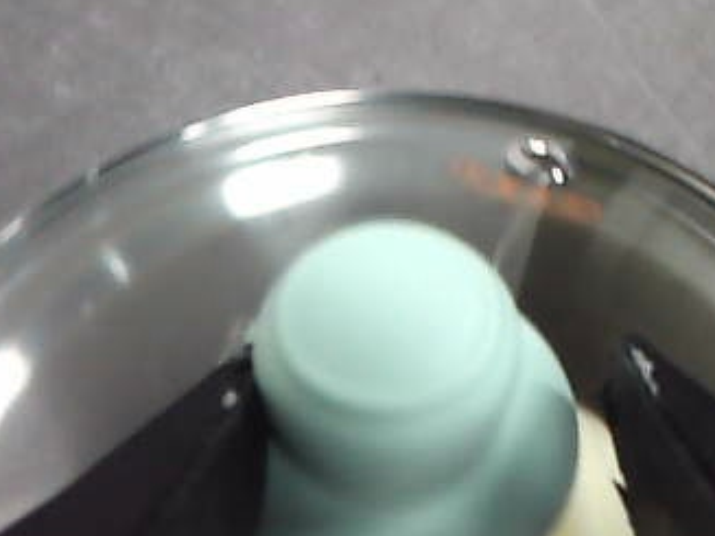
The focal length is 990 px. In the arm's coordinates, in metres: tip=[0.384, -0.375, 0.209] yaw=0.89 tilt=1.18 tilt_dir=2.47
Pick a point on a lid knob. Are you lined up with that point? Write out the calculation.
Lid knob: at (412, 408)
Where the gripper would land if lowered vertically: (453, 372)
Gap right in the picture ≈ -0.004 m
Gap up in the picture ≈ -0.011 m
Picture right, in the arm's axes = (cos(yaw), sin(yaw)) = (cos(0.89), sin(0.89)) = (0.629, 0.777)
Picture up, in the arm's axes = (-sin(yaw), cos(yaw)) = (-0.777, 0.629)
Move = gap right × picture right + gap up × picture up = -0.004 × (0.629, 0.777) + (-0.011) × (-0.777, 0.629) = (0.006, -0.010) m
New position = tip + move = (0.384, -0.375) + (0.006, -0.010) = (0.390, -0.385) m
Length of the move = √(0.006² + (-0.010)²) = 0.012 m
Lined up (within 0.02 m)? 0.012 < 0.02, so yes
